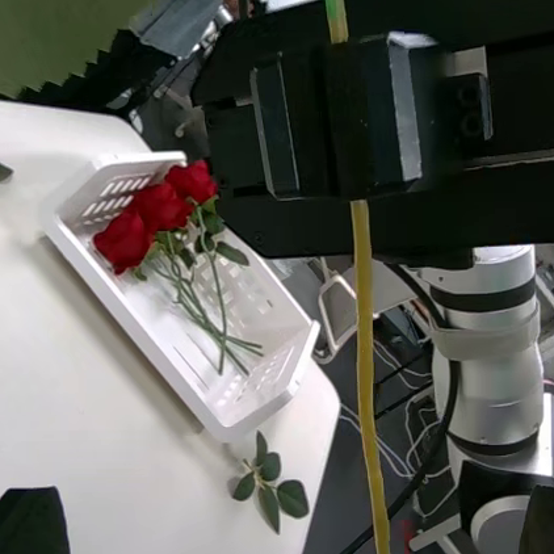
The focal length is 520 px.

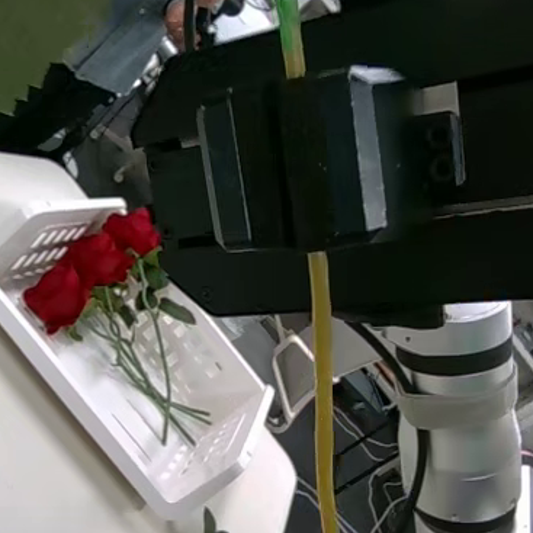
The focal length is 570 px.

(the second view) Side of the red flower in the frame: left.
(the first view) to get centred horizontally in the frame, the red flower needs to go right.
